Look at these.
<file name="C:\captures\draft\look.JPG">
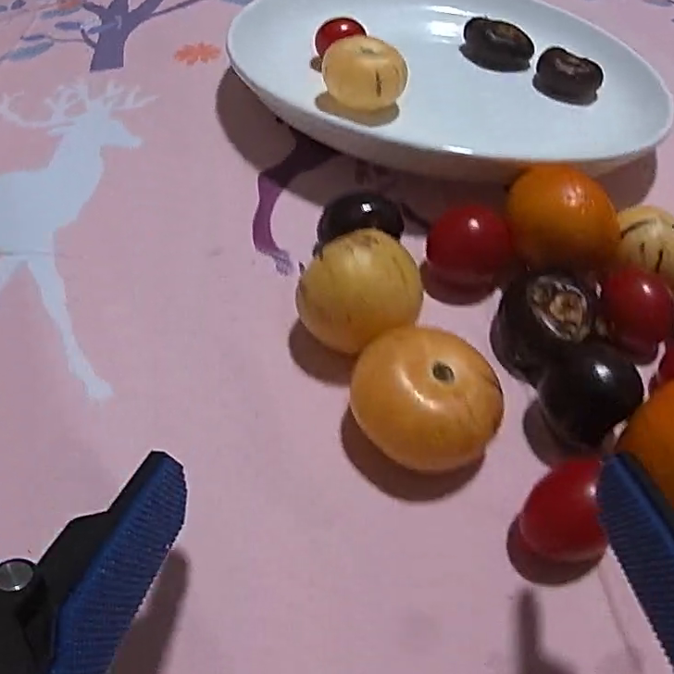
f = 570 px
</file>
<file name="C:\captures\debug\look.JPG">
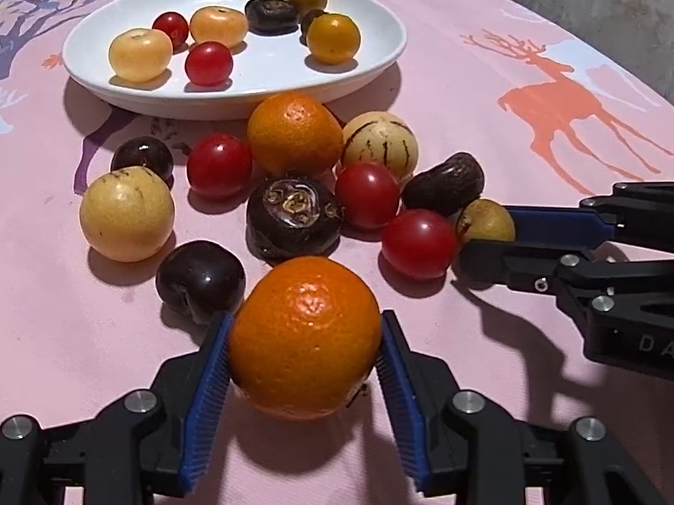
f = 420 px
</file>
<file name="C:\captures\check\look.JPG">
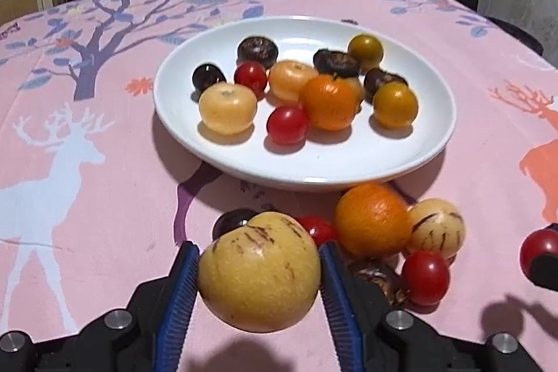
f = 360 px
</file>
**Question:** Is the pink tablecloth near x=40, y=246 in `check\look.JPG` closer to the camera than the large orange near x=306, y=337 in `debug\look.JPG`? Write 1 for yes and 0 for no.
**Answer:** 0

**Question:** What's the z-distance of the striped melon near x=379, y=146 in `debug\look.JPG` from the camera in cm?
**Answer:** About 19.6cm.

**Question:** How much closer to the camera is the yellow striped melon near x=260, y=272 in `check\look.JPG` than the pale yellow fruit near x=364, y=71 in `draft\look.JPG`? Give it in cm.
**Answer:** 15.7cm.

